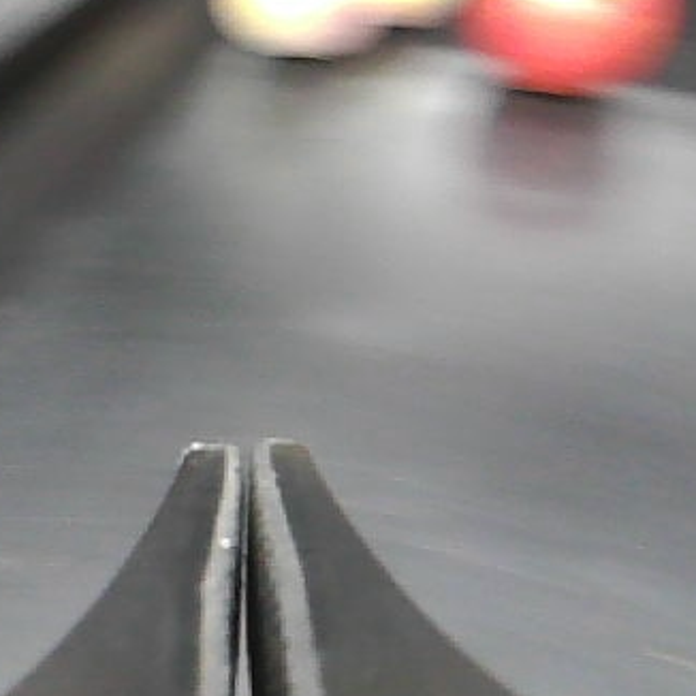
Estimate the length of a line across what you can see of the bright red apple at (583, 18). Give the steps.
True size ~ 14.8 cm
Opposite edges: (469, 1), (680, 34)
Apparent size = sqrt((680 - 469)**2 + (34 - 1)**2) = 214 px
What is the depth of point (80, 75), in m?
0.622
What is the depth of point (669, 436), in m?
0.437
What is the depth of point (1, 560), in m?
0.373
